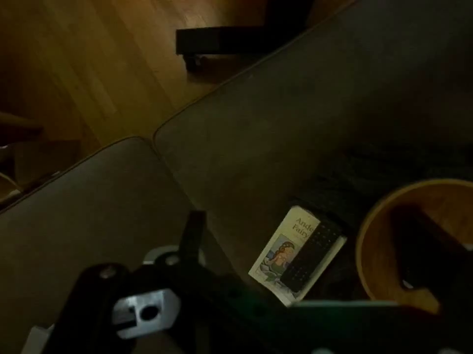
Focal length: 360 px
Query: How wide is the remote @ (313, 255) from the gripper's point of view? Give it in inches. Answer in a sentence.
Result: A gripper closing on the remote @ (313, 255) needs an opening of about 1.9 inches.
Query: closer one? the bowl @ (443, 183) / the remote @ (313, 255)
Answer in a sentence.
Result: Comparing how far the bowl @ (443, 183) and the remote @ (313, 255) are from the camera, the nearer is the bowl.
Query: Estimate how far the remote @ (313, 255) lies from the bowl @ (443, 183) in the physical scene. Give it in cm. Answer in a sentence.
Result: A straight line from the bowl @ (443, 183) to the remote @ (313, 255) would be 27.0 centimeters long.
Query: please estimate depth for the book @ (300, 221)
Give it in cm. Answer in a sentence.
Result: The z-distance from the camera to the book @ (300, 221) is 73.9 centimeters.
